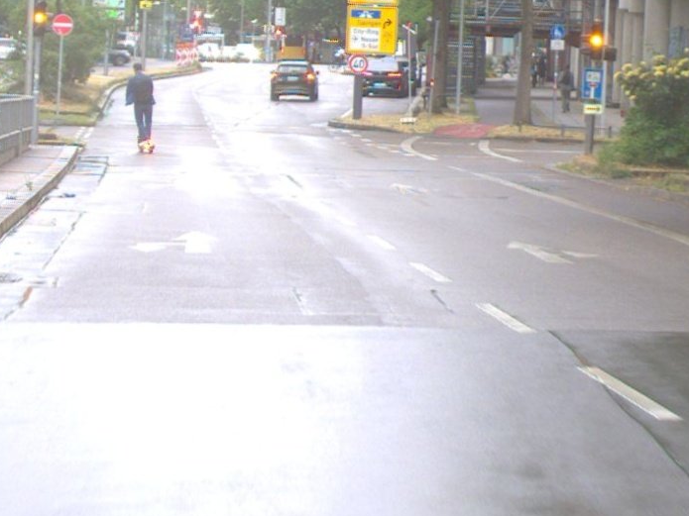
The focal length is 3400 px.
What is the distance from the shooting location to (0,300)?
24527mm

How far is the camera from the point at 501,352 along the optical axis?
2023cm

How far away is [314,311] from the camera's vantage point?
78.5ft

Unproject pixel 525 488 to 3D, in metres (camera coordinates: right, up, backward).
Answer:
(0.72, -0.90, -13.41)

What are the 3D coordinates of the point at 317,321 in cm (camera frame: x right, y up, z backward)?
(-18, -42, -2280)

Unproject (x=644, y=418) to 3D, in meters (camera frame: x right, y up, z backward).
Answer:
(1.46, -0.77, -16.47)

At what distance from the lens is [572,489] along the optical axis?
1349cm

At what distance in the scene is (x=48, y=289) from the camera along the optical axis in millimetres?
25870

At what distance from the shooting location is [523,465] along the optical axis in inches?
558

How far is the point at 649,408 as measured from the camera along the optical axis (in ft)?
54.6

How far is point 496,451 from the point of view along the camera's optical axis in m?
15.0

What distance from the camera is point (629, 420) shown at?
53.0 ft
